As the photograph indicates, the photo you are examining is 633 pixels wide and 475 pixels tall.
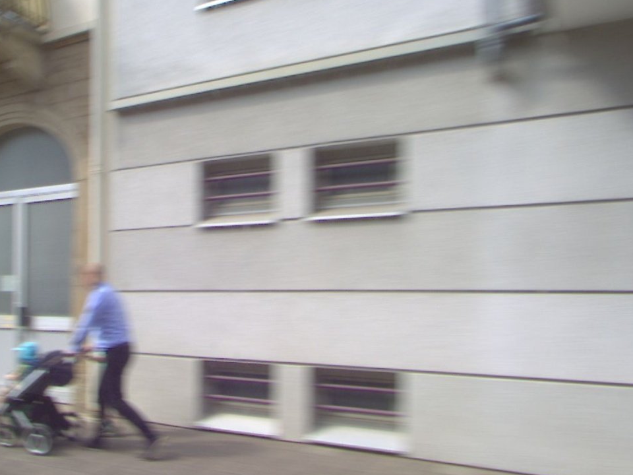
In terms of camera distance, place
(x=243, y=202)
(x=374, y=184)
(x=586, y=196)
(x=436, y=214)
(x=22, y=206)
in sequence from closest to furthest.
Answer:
(x=586, y=196) < (x=436, y=214) < (x=374, y=184) < (x=243, y=202) < (x=22, y=206)

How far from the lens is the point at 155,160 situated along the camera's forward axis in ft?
23.6

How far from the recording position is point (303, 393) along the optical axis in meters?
6.32

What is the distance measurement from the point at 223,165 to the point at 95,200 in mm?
1633

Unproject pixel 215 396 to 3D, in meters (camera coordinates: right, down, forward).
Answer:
(-1.08, 1.66, 6.89)

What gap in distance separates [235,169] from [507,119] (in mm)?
2671

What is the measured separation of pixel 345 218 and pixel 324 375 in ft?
4.90

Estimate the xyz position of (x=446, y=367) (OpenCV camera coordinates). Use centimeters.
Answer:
(110, 110, 591)

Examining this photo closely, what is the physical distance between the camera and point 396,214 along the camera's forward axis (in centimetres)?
625

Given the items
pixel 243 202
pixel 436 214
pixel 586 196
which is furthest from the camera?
pixel 243 202

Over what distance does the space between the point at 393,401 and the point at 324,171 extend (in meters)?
2.21

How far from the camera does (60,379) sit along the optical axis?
5730mm

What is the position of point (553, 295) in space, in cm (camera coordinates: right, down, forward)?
(187, 46, 565)

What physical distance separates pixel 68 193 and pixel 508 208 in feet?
16.9

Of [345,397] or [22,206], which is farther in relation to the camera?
[22,206]

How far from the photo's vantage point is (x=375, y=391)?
20.2 ft

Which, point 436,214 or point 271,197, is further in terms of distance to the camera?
point 271,197

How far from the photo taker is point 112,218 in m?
7.40

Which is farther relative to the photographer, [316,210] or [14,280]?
[14,280]

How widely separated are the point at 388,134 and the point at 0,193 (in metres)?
5.42

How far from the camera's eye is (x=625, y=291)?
5.51 m

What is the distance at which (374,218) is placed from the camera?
6.21m

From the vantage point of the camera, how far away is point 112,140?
7463 mm
